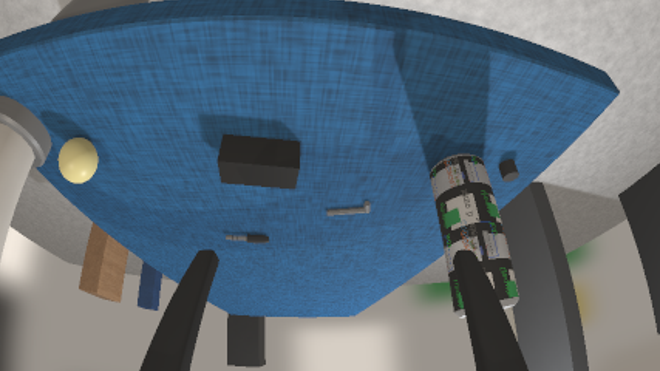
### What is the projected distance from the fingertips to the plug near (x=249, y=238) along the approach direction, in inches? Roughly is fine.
7 in

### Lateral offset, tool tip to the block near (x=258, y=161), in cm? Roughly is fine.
6 cm left

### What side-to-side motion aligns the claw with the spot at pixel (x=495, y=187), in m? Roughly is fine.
0.17 m right

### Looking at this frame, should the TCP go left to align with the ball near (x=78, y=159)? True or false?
true

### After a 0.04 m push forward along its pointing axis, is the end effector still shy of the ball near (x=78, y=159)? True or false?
true

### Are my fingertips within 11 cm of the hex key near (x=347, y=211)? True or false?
false

